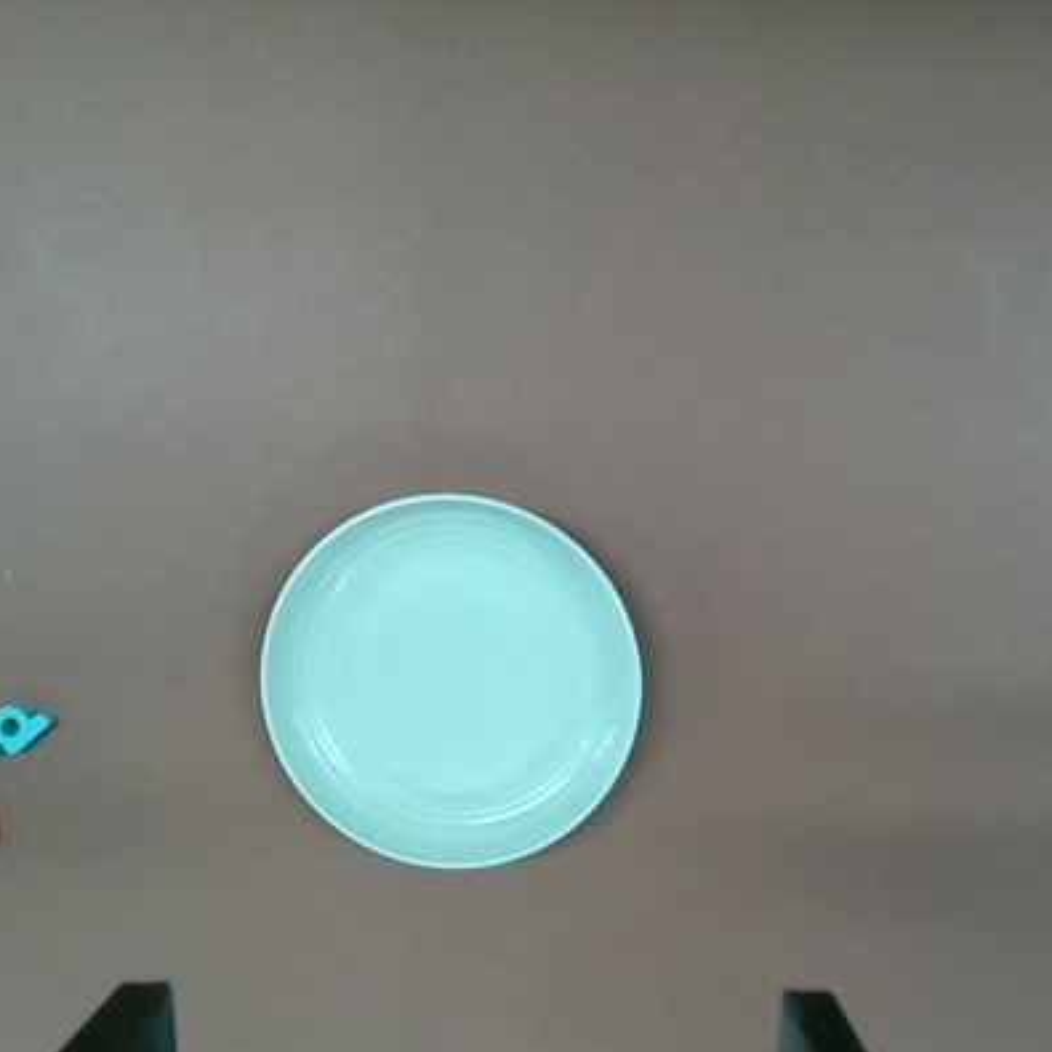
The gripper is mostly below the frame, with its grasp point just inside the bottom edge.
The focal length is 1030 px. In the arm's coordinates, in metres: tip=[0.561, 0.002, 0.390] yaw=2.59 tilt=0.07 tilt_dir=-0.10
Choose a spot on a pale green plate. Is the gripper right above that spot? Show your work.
Pale green plate: at (451, 672)
Where the gripper would land: (573, 645)
Error right in the image: about -0.065 m
Error up in the image: about -0.015 m
Image right, in the arm's axes = (cos(yaw), sin(yaw)) = (cos(2.59), sin(2.59)) = (-0.852, 0.524)
Image up, in the arm's axes = (-sin(yaw), cos(yaw)) = (-0.524, -0.852)
Move = error right * image right + error up * image up = -0.065 * (-0.852, 0.524) + (-0.015) * (-0.524, -0.852) = (0.063, -0.021) m
Target = tip + move = (0.561, 0.002) + (0.063, -0.021) = (0.624, -0.019) m
Length of the move = sqrt(0.063^2 + (-0.021)^2) = 0.066 m
Lined up (within 0.02 m)? 0.066 >= 0.02, so no
